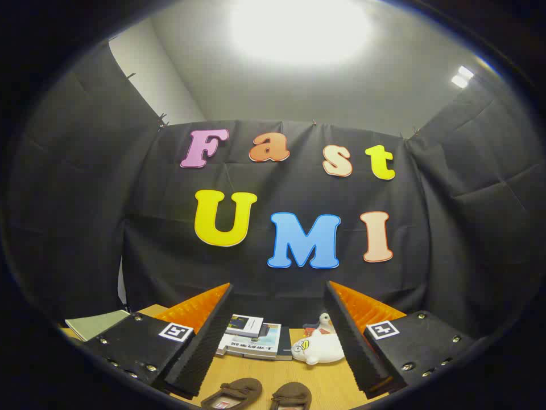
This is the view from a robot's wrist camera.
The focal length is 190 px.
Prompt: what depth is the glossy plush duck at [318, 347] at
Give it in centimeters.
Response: 38.0

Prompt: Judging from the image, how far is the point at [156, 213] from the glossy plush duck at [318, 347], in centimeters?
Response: 106.4

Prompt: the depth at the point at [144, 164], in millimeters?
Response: 1023

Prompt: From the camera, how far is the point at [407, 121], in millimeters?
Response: 1786

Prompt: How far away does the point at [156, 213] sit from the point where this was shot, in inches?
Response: 36.6

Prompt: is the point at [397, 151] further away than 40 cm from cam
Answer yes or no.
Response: Yes

